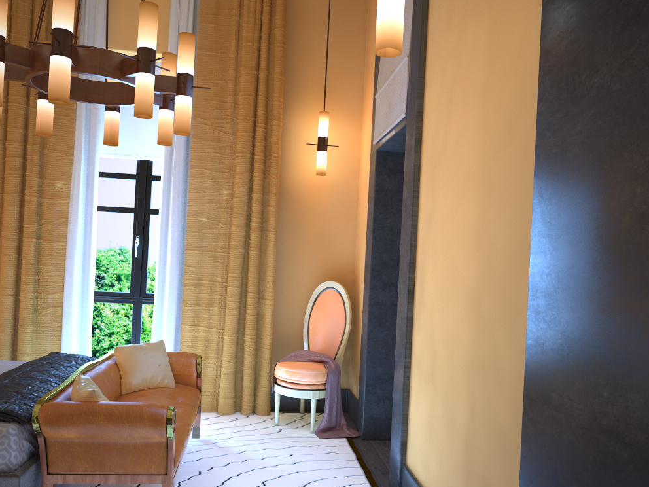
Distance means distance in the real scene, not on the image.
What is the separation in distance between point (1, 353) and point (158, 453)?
2575 millimetres

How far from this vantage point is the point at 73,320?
4670mm

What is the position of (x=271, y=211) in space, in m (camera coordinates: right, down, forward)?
(-0.44, -0.27, 4.85)

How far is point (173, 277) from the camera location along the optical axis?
15.6 feet

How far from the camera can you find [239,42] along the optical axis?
490cm

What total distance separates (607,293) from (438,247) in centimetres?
175

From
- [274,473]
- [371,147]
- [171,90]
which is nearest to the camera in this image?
[171,90]

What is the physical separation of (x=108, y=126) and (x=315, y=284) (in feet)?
7.43

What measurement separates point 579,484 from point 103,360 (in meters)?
3.21

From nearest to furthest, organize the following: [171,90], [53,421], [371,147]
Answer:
[53,421]
[171,90]
[371,147]

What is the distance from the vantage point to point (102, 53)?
2797 mm

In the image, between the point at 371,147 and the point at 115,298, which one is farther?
the point at 115,298

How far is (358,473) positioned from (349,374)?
61.4 inches

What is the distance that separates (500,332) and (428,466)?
42.1 inches

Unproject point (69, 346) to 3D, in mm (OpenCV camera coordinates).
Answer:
(-2053, 831, 4652)

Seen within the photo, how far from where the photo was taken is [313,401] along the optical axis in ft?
14.3

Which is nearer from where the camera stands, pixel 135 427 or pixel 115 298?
pixel 135 427

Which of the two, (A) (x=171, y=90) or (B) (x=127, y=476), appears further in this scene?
(A) (x=171, y=90)

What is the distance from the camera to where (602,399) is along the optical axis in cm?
113

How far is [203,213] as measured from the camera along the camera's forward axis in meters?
4.83

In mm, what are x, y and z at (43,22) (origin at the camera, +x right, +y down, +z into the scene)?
(-2241, -1760, 4663)

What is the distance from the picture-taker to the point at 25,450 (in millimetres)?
2570

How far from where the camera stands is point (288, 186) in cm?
507
